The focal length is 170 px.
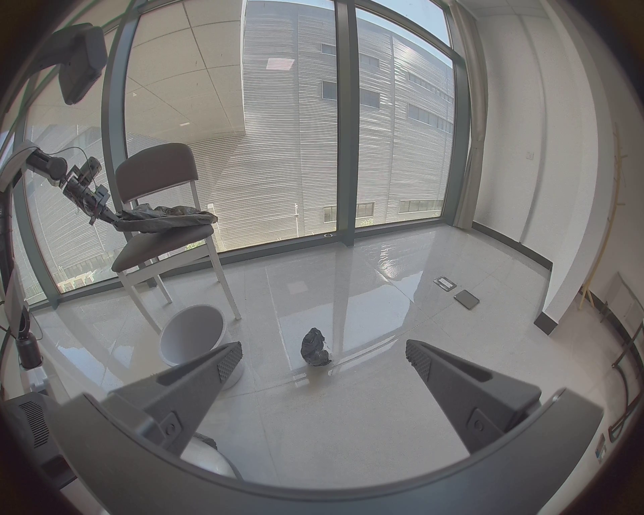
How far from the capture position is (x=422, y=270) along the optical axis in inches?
41.11

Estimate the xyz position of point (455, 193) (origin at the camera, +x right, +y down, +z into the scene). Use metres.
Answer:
(1.575, -0.741, 1.637)

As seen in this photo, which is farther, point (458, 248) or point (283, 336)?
point (458, 248)

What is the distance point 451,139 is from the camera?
1.420 m

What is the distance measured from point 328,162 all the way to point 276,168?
377 mm

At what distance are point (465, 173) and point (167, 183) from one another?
257.0cm

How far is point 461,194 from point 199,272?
265.9 centimetres

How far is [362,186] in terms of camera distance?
1.318 m

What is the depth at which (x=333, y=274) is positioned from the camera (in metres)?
1.033

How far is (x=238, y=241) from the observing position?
3.860ft

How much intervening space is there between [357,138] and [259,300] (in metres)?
1.139

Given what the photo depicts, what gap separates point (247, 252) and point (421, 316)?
44.55 inches

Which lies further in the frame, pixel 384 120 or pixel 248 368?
pixel 384 120

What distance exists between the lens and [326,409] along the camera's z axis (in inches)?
16.85

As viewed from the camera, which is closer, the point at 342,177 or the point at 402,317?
the point at 402,317

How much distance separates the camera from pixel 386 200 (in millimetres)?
1476

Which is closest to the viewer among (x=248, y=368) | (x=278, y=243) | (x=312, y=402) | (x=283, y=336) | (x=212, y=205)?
(x=312, y=402)

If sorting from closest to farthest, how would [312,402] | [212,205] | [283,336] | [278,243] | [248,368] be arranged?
[312,402], [248,368], [283,336], [212,205], [278,243]

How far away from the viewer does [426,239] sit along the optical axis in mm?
1449

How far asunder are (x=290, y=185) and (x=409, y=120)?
1.218 metres

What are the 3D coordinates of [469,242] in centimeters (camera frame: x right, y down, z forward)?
(149.1, -14.6, 140.9)

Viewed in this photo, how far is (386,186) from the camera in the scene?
1.406m

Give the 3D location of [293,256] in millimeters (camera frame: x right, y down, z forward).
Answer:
(-195, -8, 1222)
